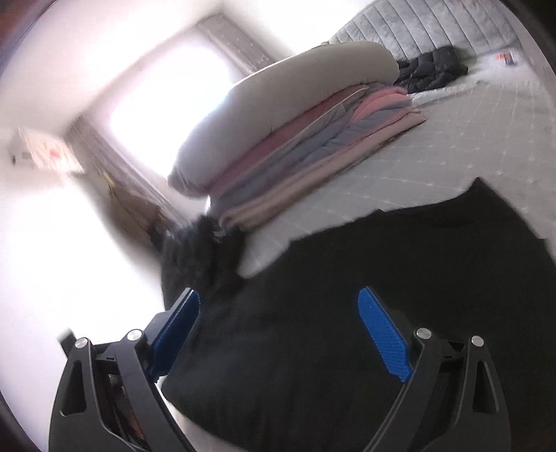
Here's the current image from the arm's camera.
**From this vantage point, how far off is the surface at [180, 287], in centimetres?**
about 68.0 cm

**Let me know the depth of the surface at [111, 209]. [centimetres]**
about 180.4 cm

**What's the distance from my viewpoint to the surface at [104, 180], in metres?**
about 1.827 m

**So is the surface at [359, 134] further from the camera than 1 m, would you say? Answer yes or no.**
no

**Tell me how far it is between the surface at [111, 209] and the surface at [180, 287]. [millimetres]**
about 1919 mm

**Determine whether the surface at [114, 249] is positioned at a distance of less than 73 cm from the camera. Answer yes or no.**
no

